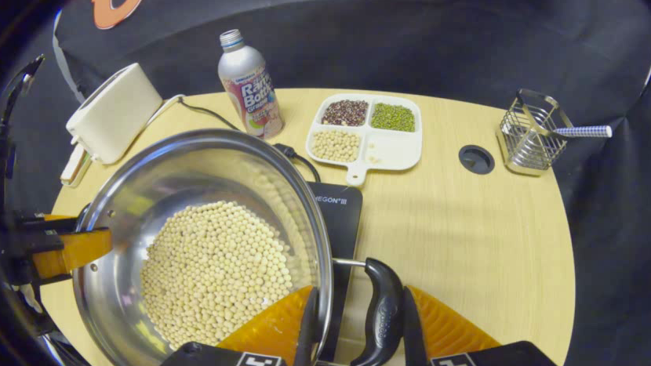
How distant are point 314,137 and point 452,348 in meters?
0.333

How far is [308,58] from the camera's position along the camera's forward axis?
484 mm

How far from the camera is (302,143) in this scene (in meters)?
0.370

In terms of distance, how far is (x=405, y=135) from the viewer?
0.337 m

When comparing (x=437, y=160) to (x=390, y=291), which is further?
(x=437, y=160)

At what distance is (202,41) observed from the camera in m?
0.448

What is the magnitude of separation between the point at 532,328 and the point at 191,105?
2.522 feet

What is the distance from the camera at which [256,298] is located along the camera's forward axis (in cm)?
18.5

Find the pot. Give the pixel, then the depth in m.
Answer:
[203, 246], 0.221 m

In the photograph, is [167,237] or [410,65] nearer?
[167,237]

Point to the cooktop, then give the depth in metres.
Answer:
(341, 215), 0.239 metres

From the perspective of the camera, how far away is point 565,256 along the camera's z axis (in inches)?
7.67

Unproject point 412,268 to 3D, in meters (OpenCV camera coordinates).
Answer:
(0.088, 0.100, 0.237)

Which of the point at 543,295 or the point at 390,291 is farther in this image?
the point at 543,295

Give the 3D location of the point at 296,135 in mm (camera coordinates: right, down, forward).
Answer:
(-45, -84, 384)

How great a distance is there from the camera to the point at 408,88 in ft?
1.664

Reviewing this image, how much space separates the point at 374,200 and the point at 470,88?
0.397m

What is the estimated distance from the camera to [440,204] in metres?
0.276

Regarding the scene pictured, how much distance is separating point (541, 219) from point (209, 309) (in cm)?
39.5

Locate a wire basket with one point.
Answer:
(532, 130)
